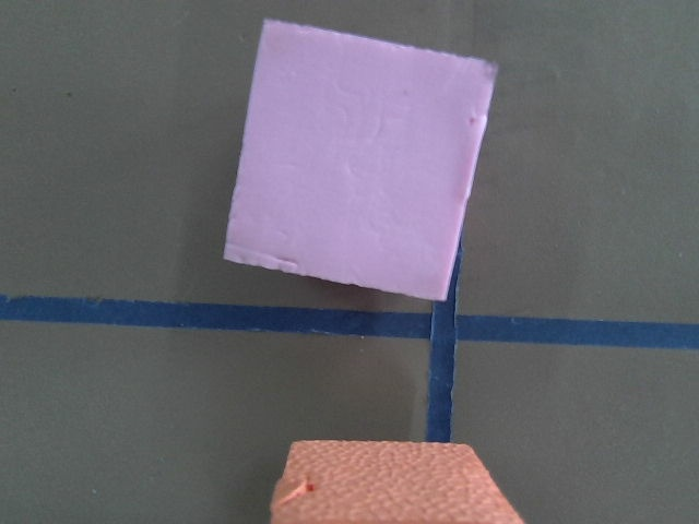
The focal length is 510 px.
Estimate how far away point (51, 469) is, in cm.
19.8
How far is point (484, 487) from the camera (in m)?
0.13
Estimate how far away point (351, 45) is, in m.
0.13
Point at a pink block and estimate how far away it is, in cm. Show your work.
Position in the image: (365, 128)
Edge pixels: (335, 281), (380, 42)
Size in the image = √((380 - 335)² + (281 - 42)²) = 243 px
Actual size ≈ 6.3 cm
Distance = focal length × actual size / size in the image = 510 × 6.3 / 243 = 13.2 cm
